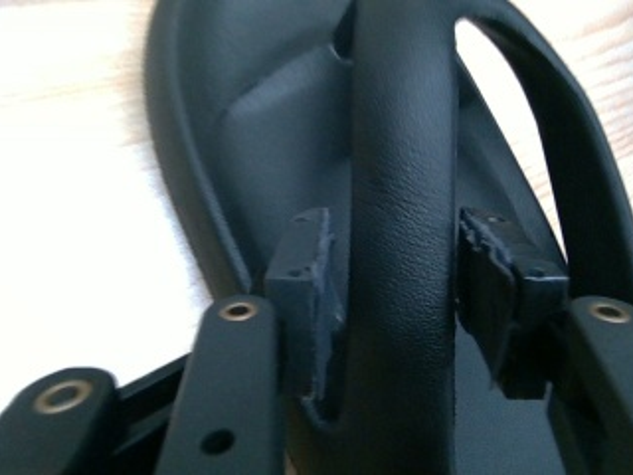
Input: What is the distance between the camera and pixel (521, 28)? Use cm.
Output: 11.4 cm.
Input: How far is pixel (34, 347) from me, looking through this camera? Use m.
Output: 0.116 m.
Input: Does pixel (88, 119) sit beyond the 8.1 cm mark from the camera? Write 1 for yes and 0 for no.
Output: 1
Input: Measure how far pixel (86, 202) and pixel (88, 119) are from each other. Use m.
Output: 0.028 m.
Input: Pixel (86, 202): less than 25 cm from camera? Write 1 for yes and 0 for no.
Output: 1
